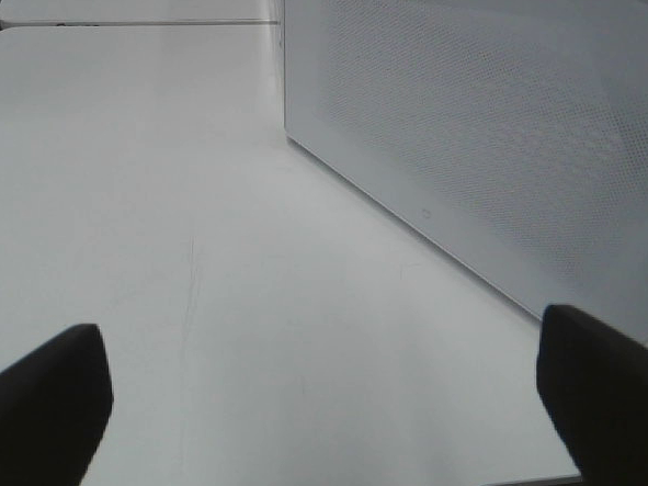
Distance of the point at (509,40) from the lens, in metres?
0.312 m or so.
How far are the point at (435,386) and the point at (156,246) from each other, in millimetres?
Around 257 mm.
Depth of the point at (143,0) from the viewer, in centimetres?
72.2 cm.
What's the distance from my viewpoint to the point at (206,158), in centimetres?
It's about 53.7 cm away.
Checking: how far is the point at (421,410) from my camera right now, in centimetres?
Depth: 38.8 cm.
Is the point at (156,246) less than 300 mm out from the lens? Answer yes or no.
no
